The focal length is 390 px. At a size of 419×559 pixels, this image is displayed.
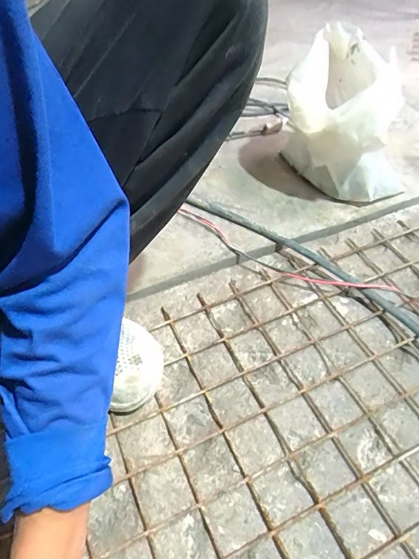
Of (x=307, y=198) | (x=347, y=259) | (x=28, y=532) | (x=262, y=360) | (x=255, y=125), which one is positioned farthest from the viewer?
(x=255, y=125)

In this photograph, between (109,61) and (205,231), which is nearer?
(109,61)

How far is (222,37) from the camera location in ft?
0.895

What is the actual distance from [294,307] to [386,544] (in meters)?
0.288

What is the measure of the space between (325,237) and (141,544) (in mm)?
514

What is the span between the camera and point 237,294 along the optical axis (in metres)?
0.581

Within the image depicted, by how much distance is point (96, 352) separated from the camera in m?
0.266

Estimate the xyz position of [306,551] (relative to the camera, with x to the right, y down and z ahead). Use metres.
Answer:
(0.093, 0.260, 0.376)

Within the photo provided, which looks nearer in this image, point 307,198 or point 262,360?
point 262,360

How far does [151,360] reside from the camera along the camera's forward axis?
46.4 cm

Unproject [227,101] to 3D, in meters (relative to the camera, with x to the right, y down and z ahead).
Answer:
(0.015, -0.145, 0.322)

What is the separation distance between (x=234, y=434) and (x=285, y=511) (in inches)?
3.57

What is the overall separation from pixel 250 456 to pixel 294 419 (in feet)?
0.221

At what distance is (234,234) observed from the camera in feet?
2.123

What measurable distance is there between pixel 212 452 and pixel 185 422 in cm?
4.7

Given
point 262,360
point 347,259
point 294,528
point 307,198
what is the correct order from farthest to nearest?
point 307,198
point 347,259
point 262,360
point 294,528

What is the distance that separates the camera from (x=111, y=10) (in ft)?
0.858

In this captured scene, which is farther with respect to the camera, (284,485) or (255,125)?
(255,125)

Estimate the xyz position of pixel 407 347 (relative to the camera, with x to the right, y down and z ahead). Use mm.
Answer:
(265, 90, 526)

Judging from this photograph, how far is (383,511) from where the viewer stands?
39.9cm

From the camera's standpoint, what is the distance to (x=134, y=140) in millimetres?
289

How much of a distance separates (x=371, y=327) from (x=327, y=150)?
0.283 m

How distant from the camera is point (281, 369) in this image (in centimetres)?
50.8
